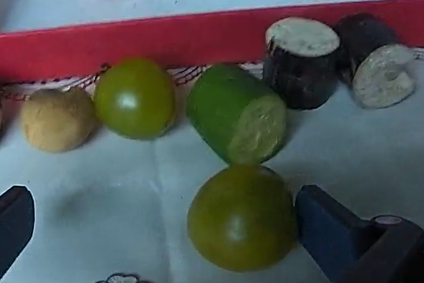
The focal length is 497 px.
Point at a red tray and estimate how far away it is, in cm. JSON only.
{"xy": [237, 38], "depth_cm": 23.0}
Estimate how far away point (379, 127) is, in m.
0.201
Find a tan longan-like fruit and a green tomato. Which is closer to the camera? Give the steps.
Tan longan-like fruit: pixel (59, 118), depth: about 19.2 cm
Green tomato: pixel (240, 217), depth: about 13.9 cm
Compare the depths: 13.9 < 19.2
Answer: green tomato
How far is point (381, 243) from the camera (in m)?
0.085
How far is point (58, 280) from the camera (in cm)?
15.0
